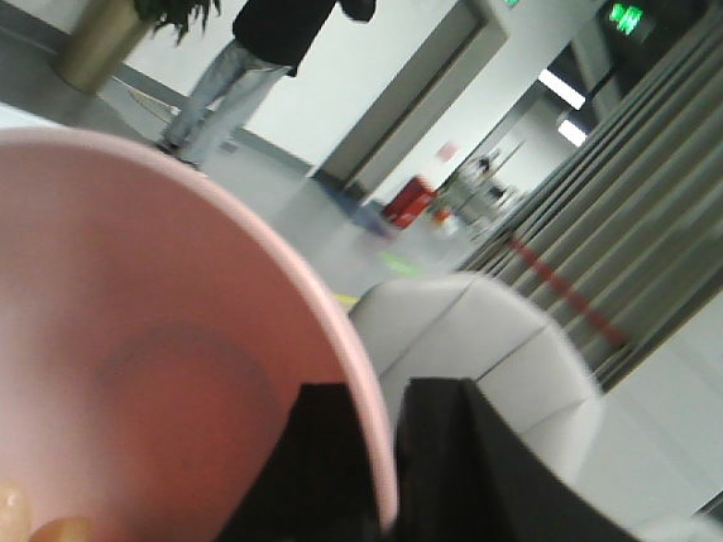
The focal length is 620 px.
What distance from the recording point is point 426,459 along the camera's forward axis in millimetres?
88

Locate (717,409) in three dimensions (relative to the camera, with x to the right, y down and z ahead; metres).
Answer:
(1.472, 0.574, 2.585)

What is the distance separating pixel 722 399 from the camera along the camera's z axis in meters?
2.58

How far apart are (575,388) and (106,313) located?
3.454ft

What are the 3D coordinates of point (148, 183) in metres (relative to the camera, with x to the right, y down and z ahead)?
(-0.043, -0.018, 0.126)

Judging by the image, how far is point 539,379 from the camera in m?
1.11

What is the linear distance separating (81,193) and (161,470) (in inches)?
2.88

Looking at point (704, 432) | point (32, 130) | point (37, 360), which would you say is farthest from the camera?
point (704, 432)

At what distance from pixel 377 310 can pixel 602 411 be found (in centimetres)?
43.3

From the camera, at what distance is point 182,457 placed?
6.27 inches

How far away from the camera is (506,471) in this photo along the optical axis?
83 mm

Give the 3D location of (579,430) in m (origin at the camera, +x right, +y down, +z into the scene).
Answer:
(0.361, 0.263, 1.035)

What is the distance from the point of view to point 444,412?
100 mm

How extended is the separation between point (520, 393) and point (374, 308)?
298mm

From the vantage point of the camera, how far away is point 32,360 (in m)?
0.16

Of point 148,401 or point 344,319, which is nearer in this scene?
point 344,319

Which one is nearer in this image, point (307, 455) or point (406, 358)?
point (307, 455)

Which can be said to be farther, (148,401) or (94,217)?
(148,401)

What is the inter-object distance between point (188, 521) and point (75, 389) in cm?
4.4

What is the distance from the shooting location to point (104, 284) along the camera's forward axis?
0.505 feet

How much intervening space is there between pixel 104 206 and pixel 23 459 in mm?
71

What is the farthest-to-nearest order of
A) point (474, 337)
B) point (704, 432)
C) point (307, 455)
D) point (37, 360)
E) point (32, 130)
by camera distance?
point (704, 432) → point (474, 337) → point (37, 360) → point (32, 130) → point (307, 455)

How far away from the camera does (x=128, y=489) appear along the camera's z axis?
0.16m
